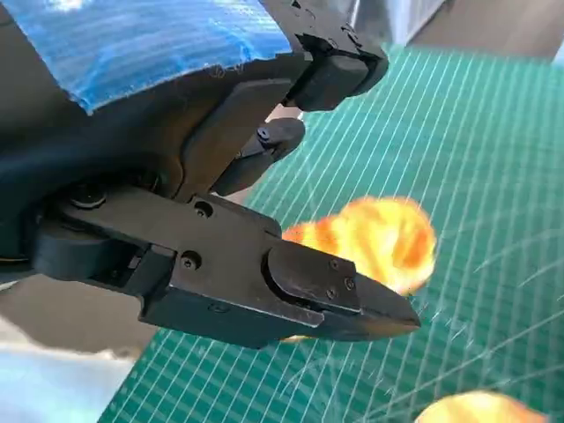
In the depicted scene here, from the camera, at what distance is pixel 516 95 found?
0.288 metres

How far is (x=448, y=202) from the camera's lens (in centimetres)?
24.0

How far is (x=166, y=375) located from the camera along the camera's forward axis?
20.7 cm

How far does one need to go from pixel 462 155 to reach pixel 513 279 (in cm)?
10.2

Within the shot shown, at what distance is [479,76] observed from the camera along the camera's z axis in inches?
12.15

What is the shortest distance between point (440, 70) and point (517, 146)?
0.356 feet

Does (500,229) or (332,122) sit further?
(332,122)

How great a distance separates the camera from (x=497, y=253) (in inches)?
8.37

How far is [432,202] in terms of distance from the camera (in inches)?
9.54

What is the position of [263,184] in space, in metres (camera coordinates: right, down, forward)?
(-0.014, -0.023, 0.280)

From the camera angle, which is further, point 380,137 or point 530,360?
point 380,137

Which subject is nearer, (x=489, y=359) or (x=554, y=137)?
(x=489, y=359)

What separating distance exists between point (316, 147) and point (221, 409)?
0.203 m

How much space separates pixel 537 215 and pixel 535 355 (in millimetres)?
92

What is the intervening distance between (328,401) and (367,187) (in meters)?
0.148

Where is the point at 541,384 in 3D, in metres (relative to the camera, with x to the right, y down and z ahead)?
(0.130, 0.085, 0.171)

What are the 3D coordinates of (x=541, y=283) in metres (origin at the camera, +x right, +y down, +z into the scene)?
(0.151, 0.040, 0.198)

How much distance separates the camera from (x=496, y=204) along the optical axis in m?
0.232

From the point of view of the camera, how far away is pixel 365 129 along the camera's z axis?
0.294m

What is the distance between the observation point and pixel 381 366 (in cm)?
18.8

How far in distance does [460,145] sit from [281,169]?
5.54 inches
